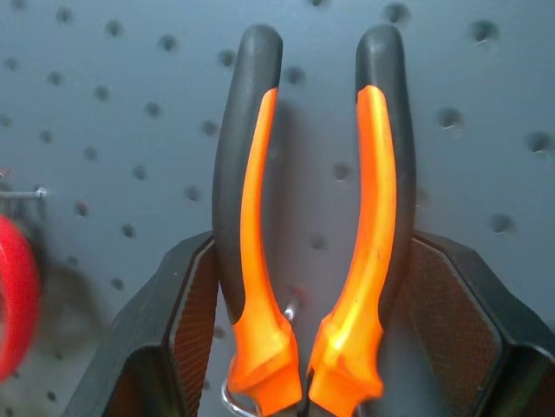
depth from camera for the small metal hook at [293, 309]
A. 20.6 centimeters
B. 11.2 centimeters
B
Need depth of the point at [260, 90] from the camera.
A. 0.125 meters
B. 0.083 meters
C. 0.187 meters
B
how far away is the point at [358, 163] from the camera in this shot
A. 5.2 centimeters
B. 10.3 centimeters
B
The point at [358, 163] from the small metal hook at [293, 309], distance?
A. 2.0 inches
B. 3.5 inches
A
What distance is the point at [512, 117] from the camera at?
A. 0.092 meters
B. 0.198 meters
A
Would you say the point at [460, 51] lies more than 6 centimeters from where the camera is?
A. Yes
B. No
A
